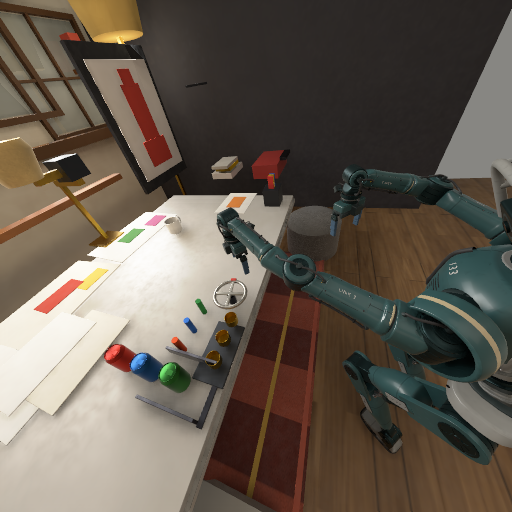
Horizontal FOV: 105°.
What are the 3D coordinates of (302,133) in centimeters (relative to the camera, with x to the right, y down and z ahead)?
(53.6, -141.2, 223.4)

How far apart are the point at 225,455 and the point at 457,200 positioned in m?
1.563

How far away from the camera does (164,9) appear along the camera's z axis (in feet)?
6.160

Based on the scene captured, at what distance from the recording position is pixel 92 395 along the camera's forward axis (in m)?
0.693

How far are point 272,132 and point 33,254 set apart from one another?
2.884 metres

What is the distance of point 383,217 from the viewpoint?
239.1 centimetres

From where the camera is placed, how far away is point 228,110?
90.51 inches

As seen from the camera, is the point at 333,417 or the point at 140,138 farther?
the point at 140,138

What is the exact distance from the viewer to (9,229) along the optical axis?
1.285 meters

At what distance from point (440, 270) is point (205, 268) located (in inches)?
38.13

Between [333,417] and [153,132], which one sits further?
[153,132]

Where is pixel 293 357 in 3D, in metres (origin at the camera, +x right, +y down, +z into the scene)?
(0.264, 0.714, 1.363)

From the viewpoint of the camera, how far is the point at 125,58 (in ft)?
5.709

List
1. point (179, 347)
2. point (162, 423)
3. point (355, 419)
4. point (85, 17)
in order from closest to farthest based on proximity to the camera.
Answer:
point (162, 423) < point (179, 347) < point (355, 419) < point (85, 17)

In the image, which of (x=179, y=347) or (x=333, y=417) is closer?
(x=179, y=347)

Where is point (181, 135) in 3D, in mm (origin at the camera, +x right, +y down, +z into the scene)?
(-1028, -1662, 2674)

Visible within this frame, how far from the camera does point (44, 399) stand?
0.696 m

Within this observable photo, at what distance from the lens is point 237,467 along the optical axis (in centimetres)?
101.5

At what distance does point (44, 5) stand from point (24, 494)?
3.640 m

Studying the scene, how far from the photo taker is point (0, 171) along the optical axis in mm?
798

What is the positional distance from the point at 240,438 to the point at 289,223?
5.467 feet

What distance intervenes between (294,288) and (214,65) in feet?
8.729

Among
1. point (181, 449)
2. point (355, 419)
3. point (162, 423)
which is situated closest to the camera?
point (181, 449)
